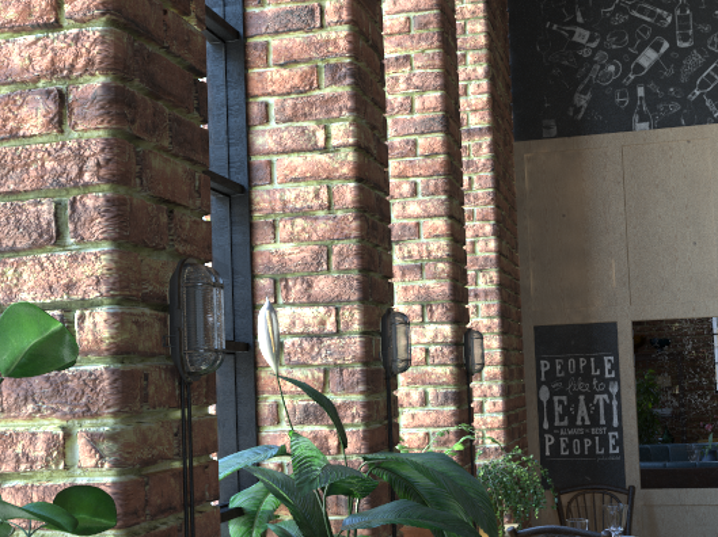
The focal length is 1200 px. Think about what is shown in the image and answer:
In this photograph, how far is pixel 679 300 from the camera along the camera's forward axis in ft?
18.1

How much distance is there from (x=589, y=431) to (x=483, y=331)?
987 millimetres

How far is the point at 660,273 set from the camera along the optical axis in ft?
18.2

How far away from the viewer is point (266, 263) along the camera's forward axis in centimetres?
258

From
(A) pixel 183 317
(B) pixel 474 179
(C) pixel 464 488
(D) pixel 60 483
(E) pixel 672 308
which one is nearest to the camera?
(D) pixel 60 483

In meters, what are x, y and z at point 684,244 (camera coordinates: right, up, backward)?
(1.48, 0.11, -5.52)

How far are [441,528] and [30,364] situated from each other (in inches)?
48.0

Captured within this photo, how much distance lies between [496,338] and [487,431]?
381 millimetres

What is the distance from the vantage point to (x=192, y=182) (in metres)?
1.58

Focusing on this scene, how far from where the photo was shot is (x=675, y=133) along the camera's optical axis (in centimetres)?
557

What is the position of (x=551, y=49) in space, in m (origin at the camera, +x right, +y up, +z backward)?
(0.91, 1.04, -5.76)

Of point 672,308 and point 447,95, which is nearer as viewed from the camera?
point 447,95

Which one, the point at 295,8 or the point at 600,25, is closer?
the point at 295,8

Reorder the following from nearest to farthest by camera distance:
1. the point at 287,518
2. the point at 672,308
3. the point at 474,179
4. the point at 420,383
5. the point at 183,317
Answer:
the point at 183,317, the point at 287,518, the point at 420,383, the point at 474,179, the point at 672,308

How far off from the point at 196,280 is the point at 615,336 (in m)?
4.33

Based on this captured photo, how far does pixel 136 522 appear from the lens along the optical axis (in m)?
1.35

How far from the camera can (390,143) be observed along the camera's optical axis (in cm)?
380

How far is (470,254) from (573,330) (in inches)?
36.1

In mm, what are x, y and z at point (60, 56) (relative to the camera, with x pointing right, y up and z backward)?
(-349, 247, -1386)

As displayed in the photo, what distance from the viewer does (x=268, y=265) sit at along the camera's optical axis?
2584 mm

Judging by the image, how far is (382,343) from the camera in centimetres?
264

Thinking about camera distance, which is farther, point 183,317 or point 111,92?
point 183,317

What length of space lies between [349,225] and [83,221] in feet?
4.01
